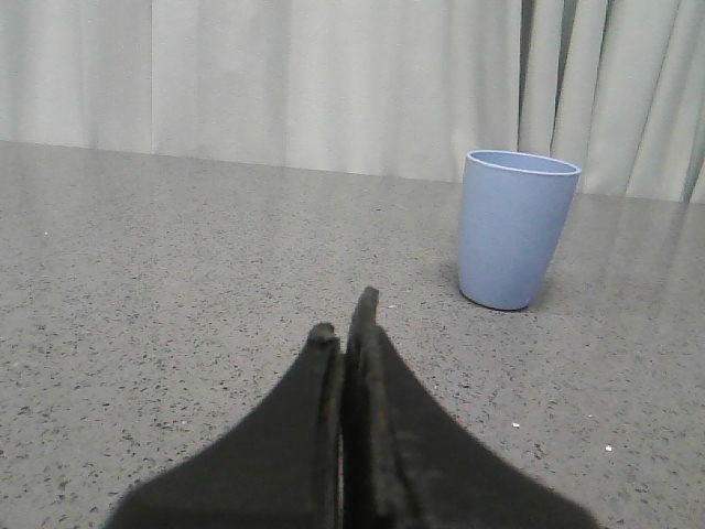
Operator: The blue cup — depth? Tell me briefly.
Robot: About 14 inches.
Operator: How much does the blue cup measure along its longest side? Tell me briefly.
Robot: 5 inches or so.
Operator: Judging by the image, how wide do you think the blue cup is? Tell me briefly.
Robot: Close to 3 inches.
